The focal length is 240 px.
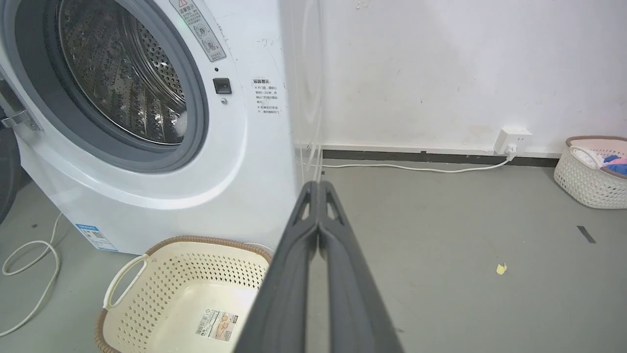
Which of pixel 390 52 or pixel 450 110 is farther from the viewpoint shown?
pixel 450 110

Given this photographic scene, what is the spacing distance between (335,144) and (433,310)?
24.49 inches

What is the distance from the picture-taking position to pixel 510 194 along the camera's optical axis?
0.804m

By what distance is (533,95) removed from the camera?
0.761 meters

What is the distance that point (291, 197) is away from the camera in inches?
16.69

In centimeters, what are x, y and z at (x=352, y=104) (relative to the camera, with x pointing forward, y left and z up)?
(84.9, -14.5, 24.1)

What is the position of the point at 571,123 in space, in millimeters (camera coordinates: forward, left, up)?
(799, -915, 172)

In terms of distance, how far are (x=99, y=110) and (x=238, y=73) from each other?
0.407 metres

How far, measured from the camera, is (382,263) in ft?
2.084

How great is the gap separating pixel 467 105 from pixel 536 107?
23.4 centimetres

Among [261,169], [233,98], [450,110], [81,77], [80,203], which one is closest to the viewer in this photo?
[233,98]

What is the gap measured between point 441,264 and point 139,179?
0.741m

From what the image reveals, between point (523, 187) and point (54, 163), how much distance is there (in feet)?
4.348

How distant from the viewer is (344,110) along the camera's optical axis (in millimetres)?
866

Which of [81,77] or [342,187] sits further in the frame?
[342,187]

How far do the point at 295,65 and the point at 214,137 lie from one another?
17.4 centimetres

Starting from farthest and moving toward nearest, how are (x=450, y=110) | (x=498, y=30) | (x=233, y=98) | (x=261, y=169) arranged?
1. (x=450, y=110)
2. (x=498, y=30)
3. (x=261, y=169)
4. (x=233, y=98)

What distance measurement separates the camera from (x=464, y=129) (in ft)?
2.798

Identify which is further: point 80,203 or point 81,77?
point 80,203

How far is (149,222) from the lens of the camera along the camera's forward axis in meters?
0.533

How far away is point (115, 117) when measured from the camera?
52.1 centimetres

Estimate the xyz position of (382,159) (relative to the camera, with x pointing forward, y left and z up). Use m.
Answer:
(0.956, -0.283, 0.055)

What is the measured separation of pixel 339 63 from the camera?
77.2 centimetres
